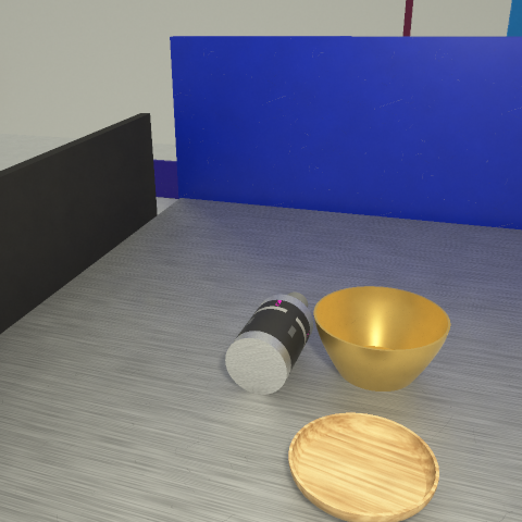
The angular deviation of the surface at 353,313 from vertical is 23°.
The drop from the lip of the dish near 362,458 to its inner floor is 1.5 cm.
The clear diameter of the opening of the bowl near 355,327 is 13.5 cm.
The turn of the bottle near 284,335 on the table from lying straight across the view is 71°.
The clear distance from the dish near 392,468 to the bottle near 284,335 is 6.1 cm.
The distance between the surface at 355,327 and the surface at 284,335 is 12.0 cm.
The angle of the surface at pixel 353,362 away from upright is 22°.
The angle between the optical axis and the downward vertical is 66°.
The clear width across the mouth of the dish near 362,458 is 11.9 cm.
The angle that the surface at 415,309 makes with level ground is 72°.
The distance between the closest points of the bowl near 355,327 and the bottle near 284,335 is 1.2 cm.
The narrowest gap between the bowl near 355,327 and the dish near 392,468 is 5.1 cm.
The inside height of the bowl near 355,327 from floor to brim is 6.3 cm.
